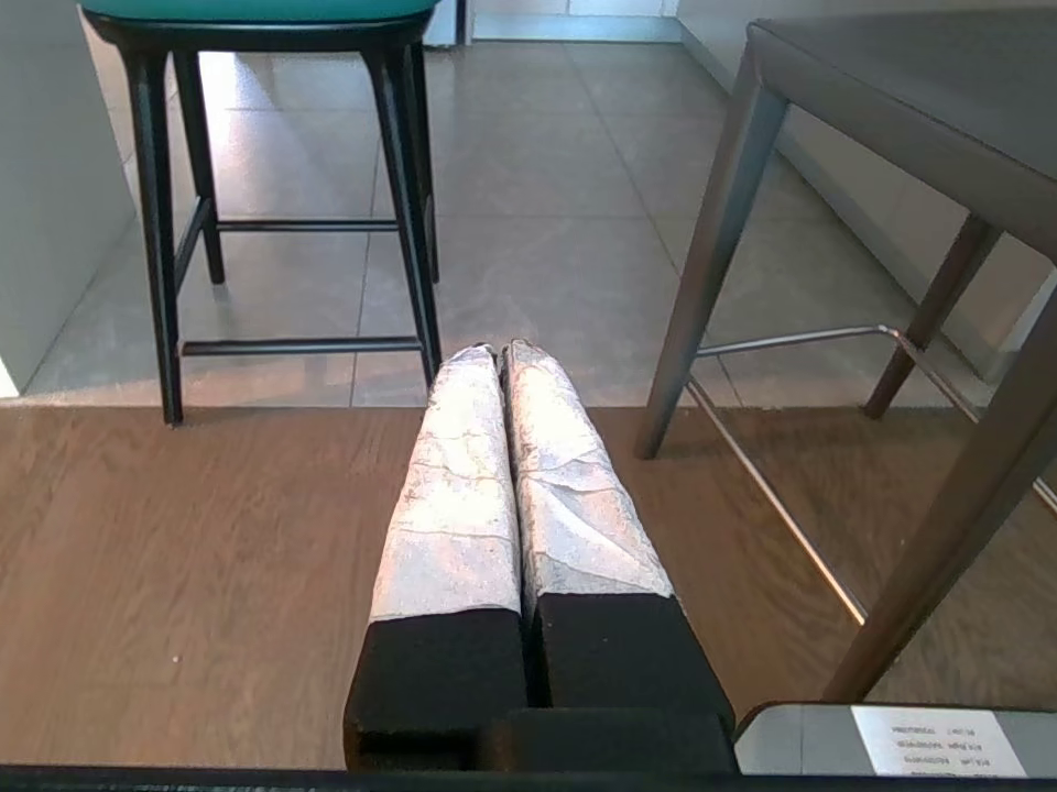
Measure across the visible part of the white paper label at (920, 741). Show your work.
Real size ≈ 10.3 cm
Edges: (864, 740), (1009, 743)
Apparent size = √((1009 - 864)² + (743 - 740)²) = 145 px
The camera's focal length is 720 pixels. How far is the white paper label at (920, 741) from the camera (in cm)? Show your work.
Distance = focal length · real size / apparent size = 720 · 10.3 / 145 = 51.1 cm
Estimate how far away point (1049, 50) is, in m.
0.596
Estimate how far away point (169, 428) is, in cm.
107.4
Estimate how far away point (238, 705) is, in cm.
77.7
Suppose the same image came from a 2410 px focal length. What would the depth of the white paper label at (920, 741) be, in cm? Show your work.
Distance = focal length · real size / apparent size = 2410 · 10.3 / 145 = 171.2 cm
